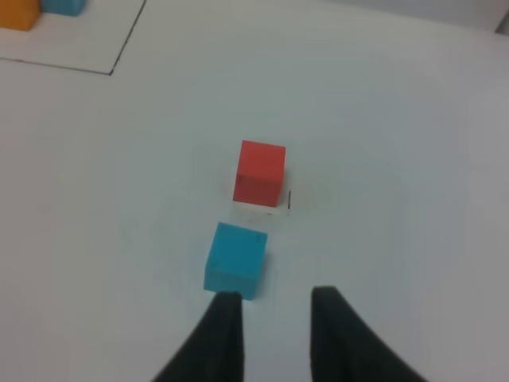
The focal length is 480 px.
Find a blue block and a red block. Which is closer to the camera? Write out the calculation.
Blue block: at (237, 251), depth ≈ 36.4 cm
Red block: at (260, 171), depth ≈ 40.8 cm
Depths: 36.4 < 40.8
Closer to the camera: blue block
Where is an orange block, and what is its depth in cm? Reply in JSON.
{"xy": [18, 13], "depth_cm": 52.2}
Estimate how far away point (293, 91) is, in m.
0.540
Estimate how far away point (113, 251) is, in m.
0.384
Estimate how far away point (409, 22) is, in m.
0.665
